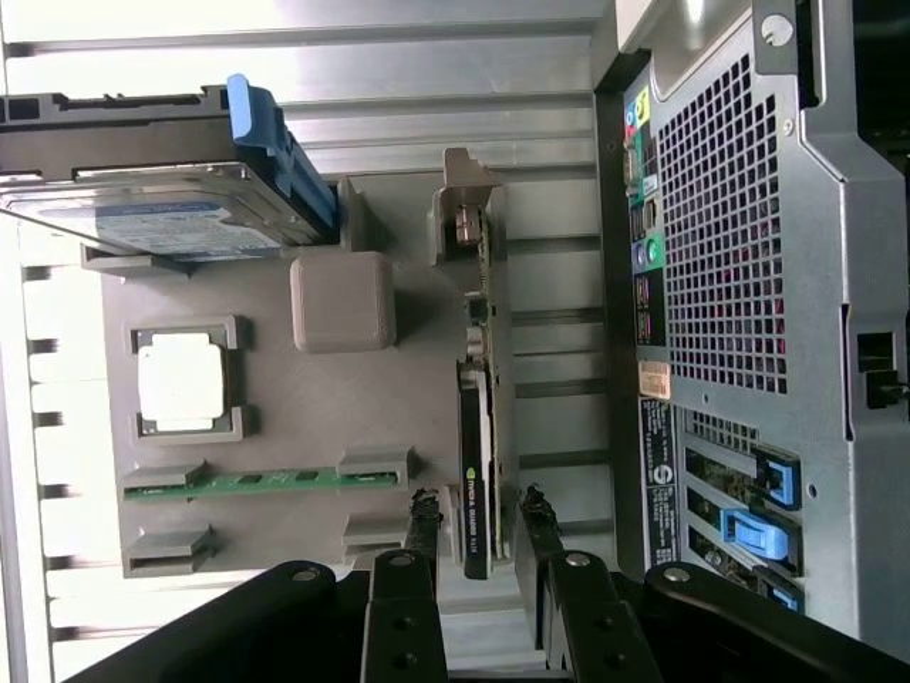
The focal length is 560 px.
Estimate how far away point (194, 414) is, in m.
0.283
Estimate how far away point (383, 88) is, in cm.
30.5
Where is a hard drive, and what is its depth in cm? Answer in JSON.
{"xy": [157, 214], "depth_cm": 19.3}
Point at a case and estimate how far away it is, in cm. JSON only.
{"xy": [738, 285], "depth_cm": 19.4}
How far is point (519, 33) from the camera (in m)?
0.306
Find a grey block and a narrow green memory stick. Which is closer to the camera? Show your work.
Grey block: pixel (343, 299), depth ≈ 16.2 cm
Narrow green memory stick: pixel (262, 480), depth ≈ 28.7 cm
Compare the depths: 16.2 < 28.7
Closer to the camera: grey block
